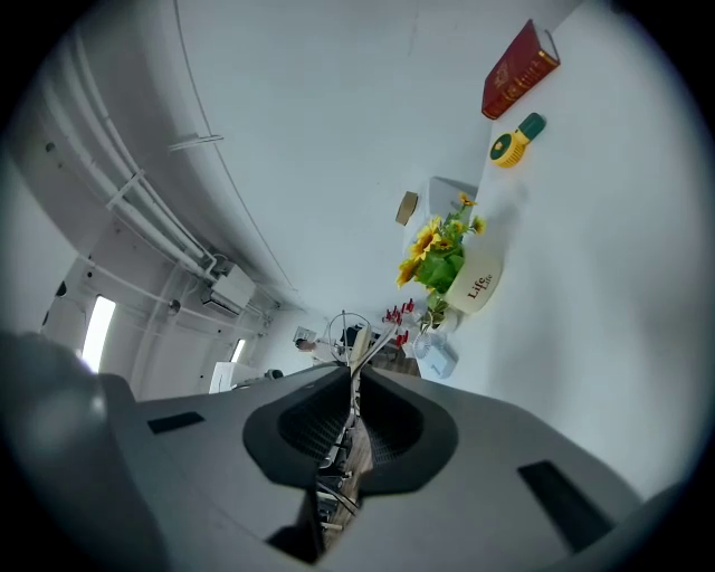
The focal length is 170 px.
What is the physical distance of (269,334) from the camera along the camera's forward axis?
4.03 m

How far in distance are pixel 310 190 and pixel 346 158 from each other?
1.070 ft

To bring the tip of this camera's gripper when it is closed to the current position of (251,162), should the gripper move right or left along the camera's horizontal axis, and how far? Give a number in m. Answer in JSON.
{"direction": "left", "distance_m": 0.620}

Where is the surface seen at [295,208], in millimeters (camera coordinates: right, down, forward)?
(-413, -539, 1090)

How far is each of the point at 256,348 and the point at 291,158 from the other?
462.3cm

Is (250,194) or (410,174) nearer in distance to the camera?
(410,174)

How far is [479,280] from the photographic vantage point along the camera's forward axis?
0.22 m

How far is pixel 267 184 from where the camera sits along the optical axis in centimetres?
94.7

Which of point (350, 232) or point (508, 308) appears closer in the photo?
point (508, 308)

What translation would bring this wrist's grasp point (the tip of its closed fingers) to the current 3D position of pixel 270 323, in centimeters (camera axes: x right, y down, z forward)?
(-216.3, 94.8, 396.8)

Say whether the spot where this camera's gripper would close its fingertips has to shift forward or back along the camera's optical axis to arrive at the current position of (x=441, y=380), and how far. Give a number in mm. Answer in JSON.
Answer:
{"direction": "forward", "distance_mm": 162}

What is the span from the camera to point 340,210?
3.359 ft

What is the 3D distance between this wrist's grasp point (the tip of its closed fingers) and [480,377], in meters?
0.22

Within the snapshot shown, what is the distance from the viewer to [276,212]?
116.3cm

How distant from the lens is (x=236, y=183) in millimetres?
962

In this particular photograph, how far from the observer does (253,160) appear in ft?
2.59

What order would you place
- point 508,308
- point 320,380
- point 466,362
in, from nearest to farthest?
point 320,380 → point 508,308 → point 466,362

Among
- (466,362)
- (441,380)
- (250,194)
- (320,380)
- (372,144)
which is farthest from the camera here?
(250,194)

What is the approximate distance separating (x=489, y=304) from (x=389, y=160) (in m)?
0.77

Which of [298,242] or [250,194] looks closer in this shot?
[250,194]

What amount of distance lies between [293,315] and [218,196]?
331.1 cm

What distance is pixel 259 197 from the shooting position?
1.05 metres

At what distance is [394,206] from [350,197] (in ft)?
0.87

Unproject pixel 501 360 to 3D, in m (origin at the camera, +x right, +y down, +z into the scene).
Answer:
(0.195, 0.100, 0.172)

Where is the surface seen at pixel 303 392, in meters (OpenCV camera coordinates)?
(-0.025, 0.053, 0.073)

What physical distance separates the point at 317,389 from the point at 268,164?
116.9 centimetres

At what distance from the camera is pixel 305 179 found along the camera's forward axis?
0.87 m
